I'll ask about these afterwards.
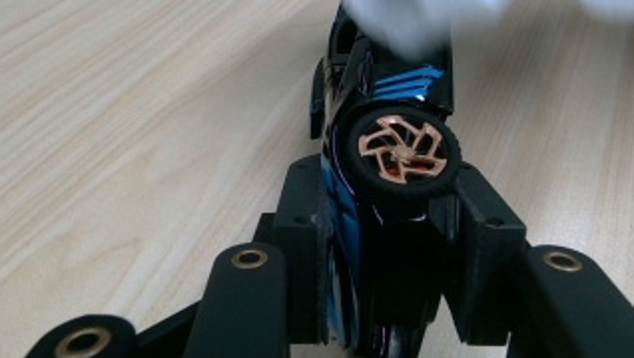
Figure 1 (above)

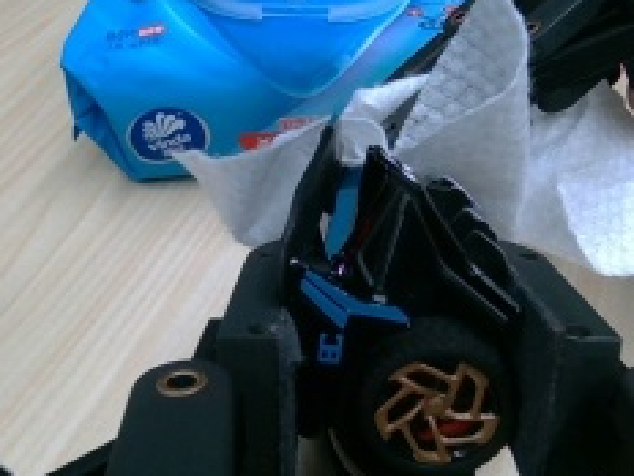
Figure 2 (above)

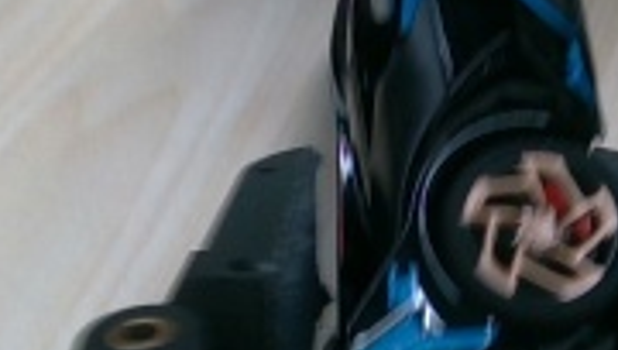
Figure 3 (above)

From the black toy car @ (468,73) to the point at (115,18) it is 0.127 meters.
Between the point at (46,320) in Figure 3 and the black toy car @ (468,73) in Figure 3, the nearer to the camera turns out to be the black toy car @ (468,73) in Figure 3.
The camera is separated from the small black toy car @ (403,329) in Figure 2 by 0.078 meters.
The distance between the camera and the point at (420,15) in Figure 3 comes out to 0.088 meters.
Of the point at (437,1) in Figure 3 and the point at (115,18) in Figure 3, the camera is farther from the point at (115,18) in Figure 3.
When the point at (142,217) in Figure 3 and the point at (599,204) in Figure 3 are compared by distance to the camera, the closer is the point at (599,204) in Figure 3.
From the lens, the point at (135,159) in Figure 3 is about 0.168 meters away.
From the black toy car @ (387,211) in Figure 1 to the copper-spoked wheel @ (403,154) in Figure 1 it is 0.011 meters.
